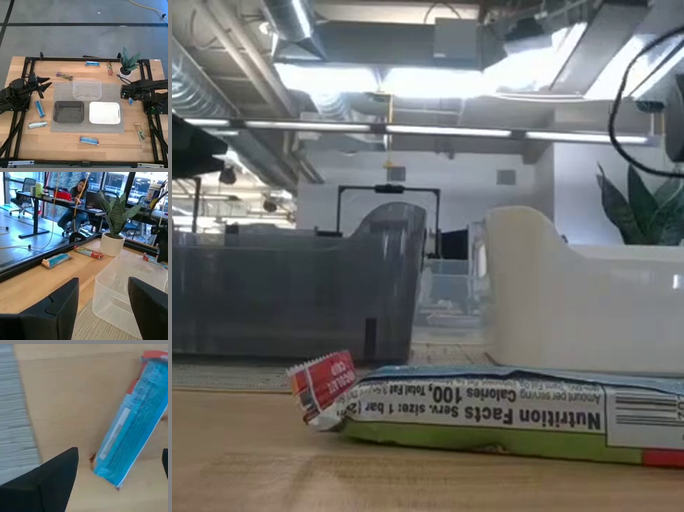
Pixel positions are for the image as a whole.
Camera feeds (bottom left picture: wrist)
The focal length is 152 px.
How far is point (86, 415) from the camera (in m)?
0.13
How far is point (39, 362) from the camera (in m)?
0.12
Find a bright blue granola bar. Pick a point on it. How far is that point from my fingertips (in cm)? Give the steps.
Where the fingertips would meet: pixel (121, 453), depth ~ 10.9 cm
Bright blue granola bar: pixel (142, 414), depth ~ 11.4 cm
Forward = object depth - fingertip depth = 11.4 - 10.9 = 0.5 cm
Right of the fingertips ~ 1.6 cm
Down from the fingertips ~ -2.9 cm
Distance = sqrt(forward**2 + right**2 + down**2) = sqrt(0.5**2 + 1.6**2 + (-2.9)**2) = 3.3 cm
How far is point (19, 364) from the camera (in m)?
0.12
